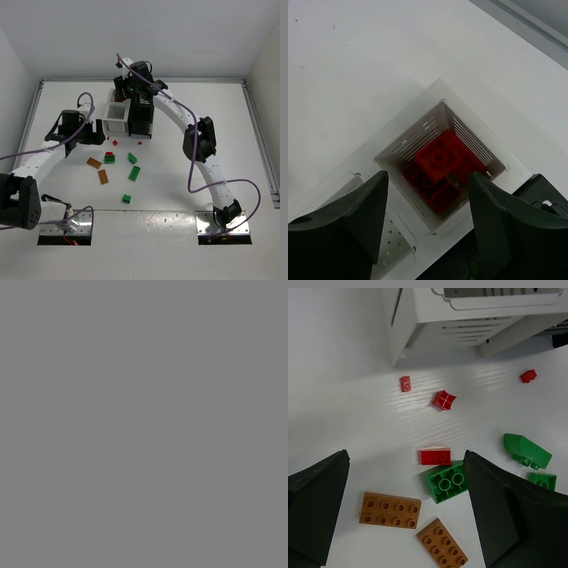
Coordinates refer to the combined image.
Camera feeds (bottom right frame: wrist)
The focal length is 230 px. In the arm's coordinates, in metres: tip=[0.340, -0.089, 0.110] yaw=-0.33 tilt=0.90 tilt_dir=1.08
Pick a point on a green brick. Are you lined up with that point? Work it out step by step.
Green brick: pixel (445, 481)
Going straight down, the gripper lands at: (390, 446)
Offset right in the image ≈ 0.059 m
Offset up in the image ≈ -0.039 m
Image right, in the arm's axes = (cos(yaw), sin(yaw)) = (cos(-0.33), sin(-0.33)) = (0.946, -0.324)
Image up, in the arm's axes = (-sin(yaw), cos(yaw)) = (0.324, 0.946)
Move = offset right × image right + offset up × image up = 0.059 × (0.946, -0.324) + (-0.039) × (0.324, 0.946) = (0.043, -0.056) m
Goal = tip + move = (0.340, -0.089) + (0.043, -0.056) = (0.383, -0.145) m
Length of the move = √(0.043² + (-0.056)²) = 0.071 m
Lined up (within 0.02 m)? 0.071 ≥ 0.02, so no
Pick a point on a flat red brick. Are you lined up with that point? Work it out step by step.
Flat red brick: pixel (435, 456)
Going straight down, the gripper lands at: (390, 446)
Offset right in the image ≈ 0.049 m
Offset up in the image ≈ -0.012 m
Image right, in the arm's axes = (cos(yaw), sin(yaw)) = (cos(-0.33), sin(-0.33)) = (0.946, -0.324)
Image up, in the arm's axes = (-sin(yaw), cos(yaw)) = (0.324, 0.946)
Move = offset right × image right + offset up × image up = 0.049 × (0.946, -0.324) + (-0.012) × (0.324, 0.946) = (0.042, -0.027) m
Goal = tip + move = (0.340, -0.089) + (0.042, -0.027) = (0.382, -0.116) m
Length of the move = √(0.042² + (-0.027)²) = 0.050 m
Lined up (within 0.02 m)? 0.050 ≥ 0.02, so no
